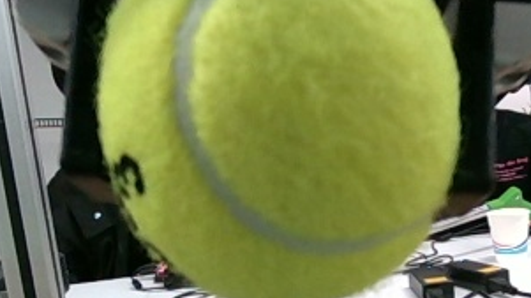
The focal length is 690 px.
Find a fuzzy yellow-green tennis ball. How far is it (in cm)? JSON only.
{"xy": [281, 78], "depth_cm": 10.8}
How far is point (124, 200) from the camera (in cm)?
12.2
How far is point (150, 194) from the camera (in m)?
0.116
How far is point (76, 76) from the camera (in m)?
0.147
